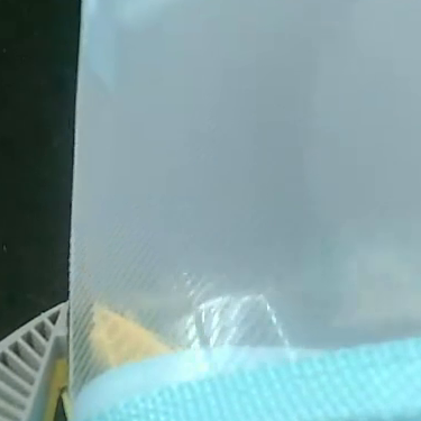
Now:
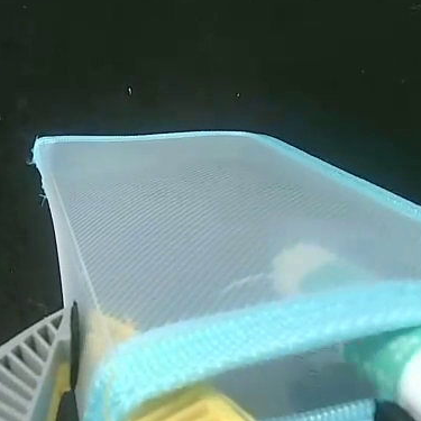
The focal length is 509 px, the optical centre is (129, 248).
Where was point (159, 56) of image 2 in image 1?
out of view
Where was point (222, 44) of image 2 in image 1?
out of view
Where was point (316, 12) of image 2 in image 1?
out of view
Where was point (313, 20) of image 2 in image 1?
out of view
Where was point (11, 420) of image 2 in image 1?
on the gripper
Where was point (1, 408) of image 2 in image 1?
on the gripper
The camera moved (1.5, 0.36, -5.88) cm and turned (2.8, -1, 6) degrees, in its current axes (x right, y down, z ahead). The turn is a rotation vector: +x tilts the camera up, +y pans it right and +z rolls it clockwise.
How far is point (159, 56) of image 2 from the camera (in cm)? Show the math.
Match in image 1: out of view, so can't triangulate
Estimated depth ≈ 30.9 cm
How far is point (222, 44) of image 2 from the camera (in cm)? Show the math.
Match in image 1: out of view, so can't triangulate
Estimated depth ≈ 31.2 cm
